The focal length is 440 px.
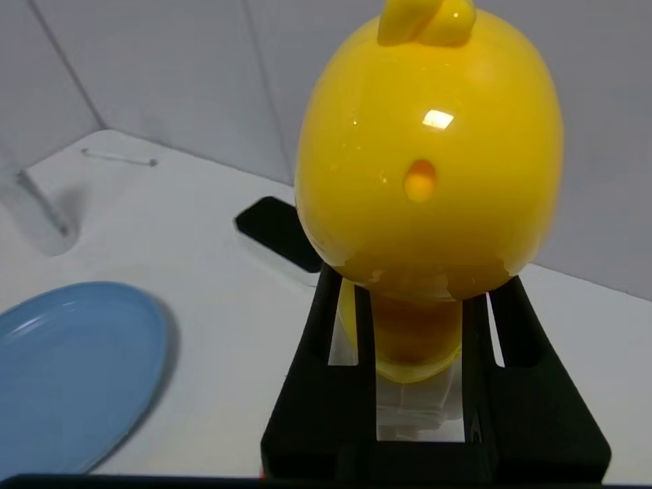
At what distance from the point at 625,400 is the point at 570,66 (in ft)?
0.801

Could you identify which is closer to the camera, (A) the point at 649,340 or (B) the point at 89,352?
(A) the point at 649,340

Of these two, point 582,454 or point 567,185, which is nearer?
point 582,454

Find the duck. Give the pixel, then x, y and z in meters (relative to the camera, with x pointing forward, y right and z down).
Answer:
(427, 149), at (0.070, 0.017, -0.015)

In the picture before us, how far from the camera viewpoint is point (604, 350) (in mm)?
333

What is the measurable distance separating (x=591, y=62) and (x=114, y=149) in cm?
64.4

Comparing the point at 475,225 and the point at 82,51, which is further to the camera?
the point at 82,51

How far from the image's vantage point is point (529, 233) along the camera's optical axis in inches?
3.02

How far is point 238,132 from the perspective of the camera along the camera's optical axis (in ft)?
1.814

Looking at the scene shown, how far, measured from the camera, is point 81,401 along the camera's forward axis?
376 mm

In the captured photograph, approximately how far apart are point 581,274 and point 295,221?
0.935 ft

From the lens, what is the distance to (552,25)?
0.274 m

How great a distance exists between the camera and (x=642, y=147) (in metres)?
0.285

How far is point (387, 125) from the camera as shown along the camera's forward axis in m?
0.073

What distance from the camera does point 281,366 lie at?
0.372 m

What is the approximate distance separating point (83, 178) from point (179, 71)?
22.2 cm

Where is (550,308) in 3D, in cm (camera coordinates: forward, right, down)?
(37.1, 19.9, 5.6)

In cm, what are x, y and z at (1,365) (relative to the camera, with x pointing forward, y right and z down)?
(41.4, -28.3, 10.6)
